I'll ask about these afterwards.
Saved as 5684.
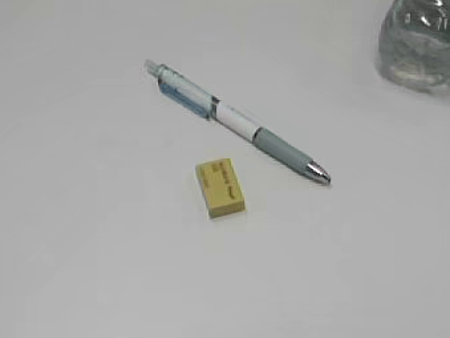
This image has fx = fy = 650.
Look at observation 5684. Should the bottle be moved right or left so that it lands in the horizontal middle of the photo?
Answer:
left
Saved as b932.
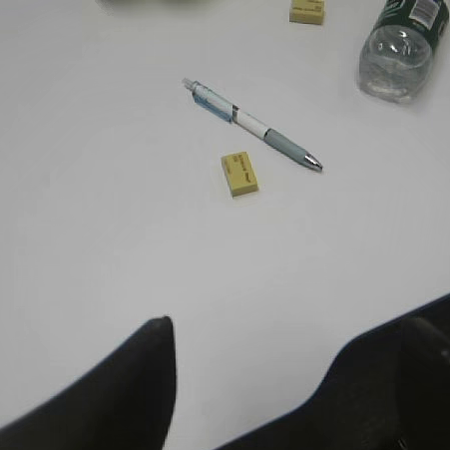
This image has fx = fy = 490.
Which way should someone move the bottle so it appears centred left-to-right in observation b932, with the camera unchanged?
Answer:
left
